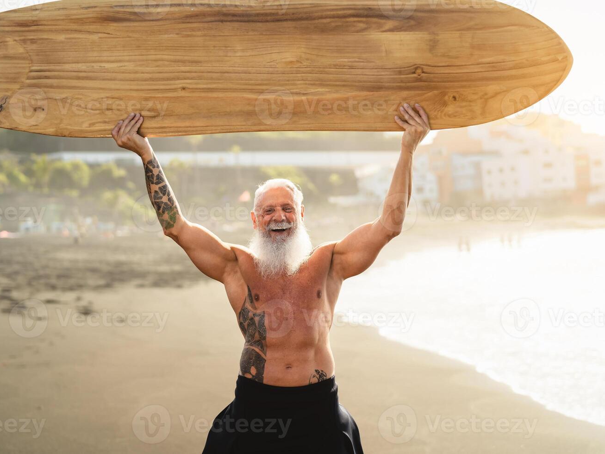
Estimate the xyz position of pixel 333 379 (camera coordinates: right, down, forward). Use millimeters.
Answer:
(144, 696, 2393)

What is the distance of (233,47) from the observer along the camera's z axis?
7.43ft

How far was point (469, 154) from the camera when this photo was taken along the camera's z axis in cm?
3579

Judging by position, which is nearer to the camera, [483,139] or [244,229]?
[244,229]

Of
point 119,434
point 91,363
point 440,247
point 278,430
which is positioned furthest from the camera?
point 440,247

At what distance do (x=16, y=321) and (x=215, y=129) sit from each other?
9161 millimetres

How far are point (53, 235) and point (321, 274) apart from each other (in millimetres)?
25705

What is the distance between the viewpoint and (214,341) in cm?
831

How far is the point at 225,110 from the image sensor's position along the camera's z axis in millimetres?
2290

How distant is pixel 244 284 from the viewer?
2438 mm

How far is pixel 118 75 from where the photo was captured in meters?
2.27

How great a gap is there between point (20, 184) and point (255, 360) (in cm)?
3353

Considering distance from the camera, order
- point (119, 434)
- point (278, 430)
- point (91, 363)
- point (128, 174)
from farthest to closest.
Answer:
point (128, 174) → point (91, 363) → point (119, 434) → point (278, 430)

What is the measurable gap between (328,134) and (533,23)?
36.0 meters

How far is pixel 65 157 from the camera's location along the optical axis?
33208mm

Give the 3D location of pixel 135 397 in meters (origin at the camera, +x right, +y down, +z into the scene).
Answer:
(-1.81, 1.84, 5.70)

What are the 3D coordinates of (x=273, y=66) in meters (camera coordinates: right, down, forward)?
(-0.12, -0.69, 2.26)

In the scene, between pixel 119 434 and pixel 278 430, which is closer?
pixel 278 430

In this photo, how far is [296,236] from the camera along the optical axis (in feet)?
7.99

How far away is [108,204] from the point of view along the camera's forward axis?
31291 millimetres

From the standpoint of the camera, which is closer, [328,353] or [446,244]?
[328,353]

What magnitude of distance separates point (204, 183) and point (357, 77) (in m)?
33.3

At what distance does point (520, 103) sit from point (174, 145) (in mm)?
34025
